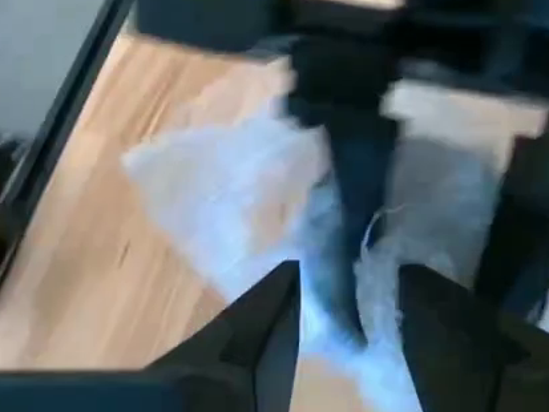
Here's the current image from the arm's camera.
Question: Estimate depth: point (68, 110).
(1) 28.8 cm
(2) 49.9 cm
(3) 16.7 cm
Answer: 1

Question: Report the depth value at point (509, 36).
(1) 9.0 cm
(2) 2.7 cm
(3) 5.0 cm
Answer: 1

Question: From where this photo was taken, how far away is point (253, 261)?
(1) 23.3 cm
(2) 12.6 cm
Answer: 1

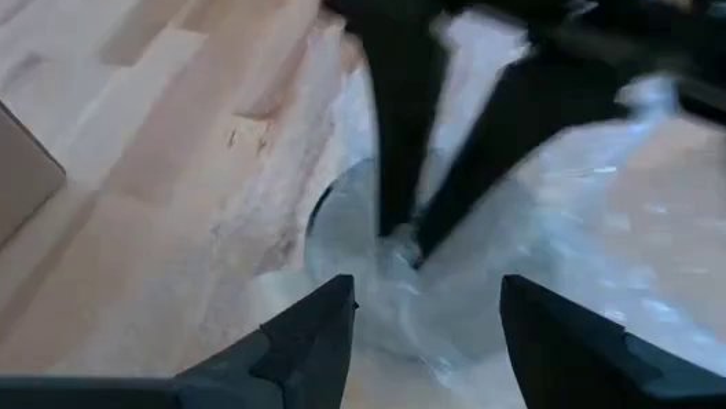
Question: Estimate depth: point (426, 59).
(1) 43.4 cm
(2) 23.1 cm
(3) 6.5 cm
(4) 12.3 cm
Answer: 4

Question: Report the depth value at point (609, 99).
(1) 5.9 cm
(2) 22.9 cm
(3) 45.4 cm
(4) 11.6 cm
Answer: 4

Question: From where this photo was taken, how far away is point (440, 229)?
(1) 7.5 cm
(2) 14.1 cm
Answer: 2

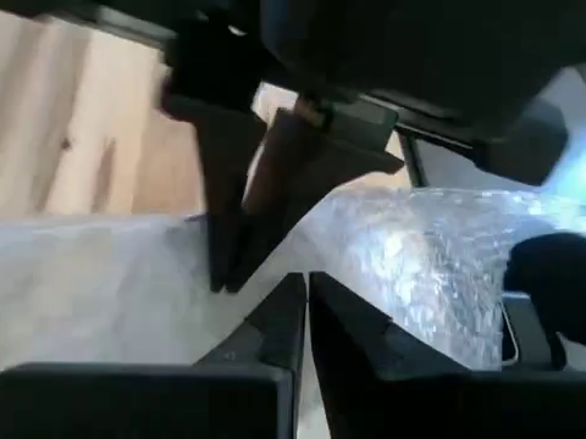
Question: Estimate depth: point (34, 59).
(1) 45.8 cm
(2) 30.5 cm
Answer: 2

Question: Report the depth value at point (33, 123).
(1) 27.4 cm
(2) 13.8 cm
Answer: 1

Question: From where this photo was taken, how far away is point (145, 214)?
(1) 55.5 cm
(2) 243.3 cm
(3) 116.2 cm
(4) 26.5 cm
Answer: 4

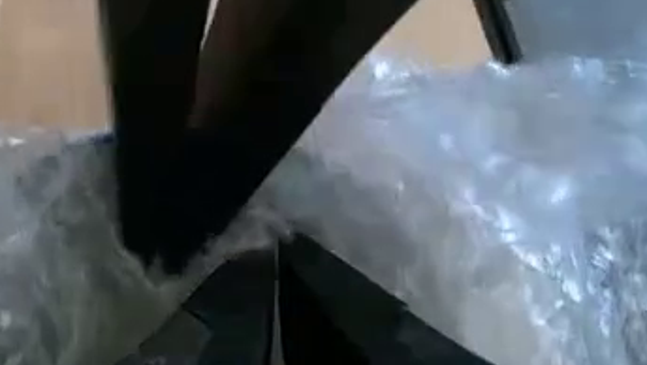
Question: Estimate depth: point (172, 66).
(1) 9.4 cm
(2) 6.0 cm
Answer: 1

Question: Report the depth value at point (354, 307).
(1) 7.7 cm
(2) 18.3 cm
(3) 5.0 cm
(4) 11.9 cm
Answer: 1

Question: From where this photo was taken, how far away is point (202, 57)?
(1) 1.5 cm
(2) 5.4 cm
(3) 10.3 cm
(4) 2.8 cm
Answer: 3

